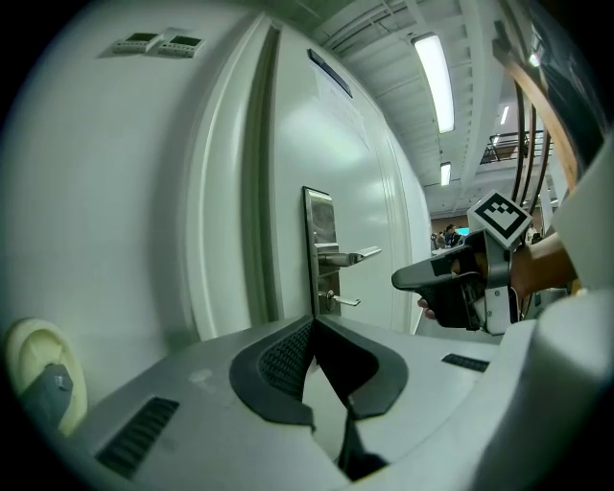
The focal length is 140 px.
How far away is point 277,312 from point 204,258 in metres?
0.120

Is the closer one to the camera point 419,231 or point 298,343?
point 298,343

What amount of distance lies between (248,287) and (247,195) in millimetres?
127

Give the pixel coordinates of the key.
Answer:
(344, 301)

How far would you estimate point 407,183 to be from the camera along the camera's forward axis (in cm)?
109.7

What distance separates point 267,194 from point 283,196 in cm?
2.4

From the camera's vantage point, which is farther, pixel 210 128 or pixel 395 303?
pixel 395 303

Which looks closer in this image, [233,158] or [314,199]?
[233,158]

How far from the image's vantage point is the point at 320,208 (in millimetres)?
251

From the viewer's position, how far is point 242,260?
0.584 ft

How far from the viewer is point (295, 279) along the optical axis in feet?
0.696

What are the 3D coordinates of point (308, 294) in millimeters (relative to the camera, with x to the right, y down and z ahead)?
(-2, 81, 228)

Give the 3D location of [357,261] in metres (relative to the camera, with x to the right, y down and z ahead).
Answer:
(0.074, 0.025, 0.219)

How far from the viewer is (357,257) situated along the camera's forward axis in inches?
8.63

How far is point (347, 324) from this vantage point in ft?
0.282

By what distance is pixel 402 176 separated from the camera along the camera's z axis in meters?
0.958

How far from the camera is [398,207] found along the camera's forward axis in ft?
2.478

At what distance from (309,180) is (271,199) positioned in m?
0.091
